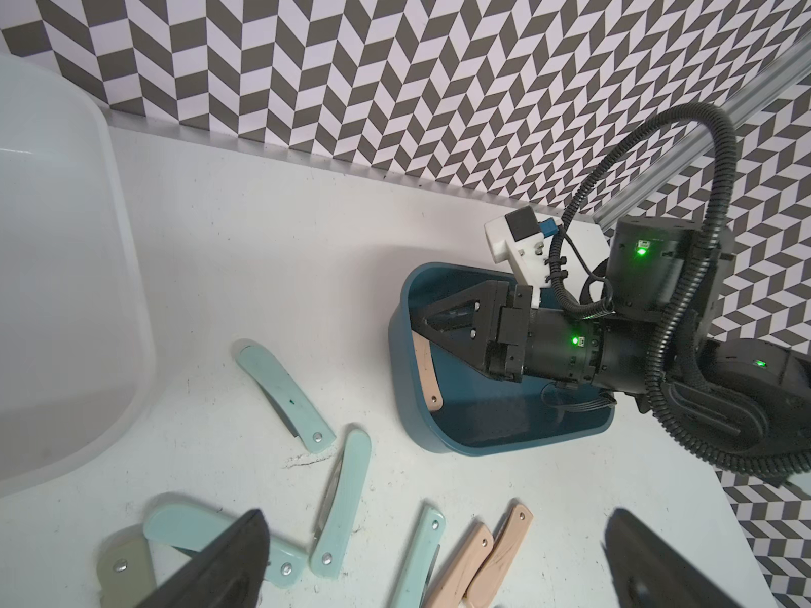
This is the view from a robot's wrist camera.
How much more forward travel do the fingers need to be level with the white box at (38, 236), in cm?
around 16.8 cm
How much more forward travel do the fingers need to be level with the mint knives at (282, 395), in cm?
around 14.9 cm
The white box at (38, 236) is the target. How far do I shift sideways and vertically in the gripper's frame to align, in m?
left 0.259 m, up 0.035 m
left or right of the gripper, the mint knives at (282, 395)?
left
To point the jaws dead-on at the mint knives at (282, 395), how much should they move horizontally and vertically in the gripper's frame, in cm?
left 10.8 cm, down 7.6 cm
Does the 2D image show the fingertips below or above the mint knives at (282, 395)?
below
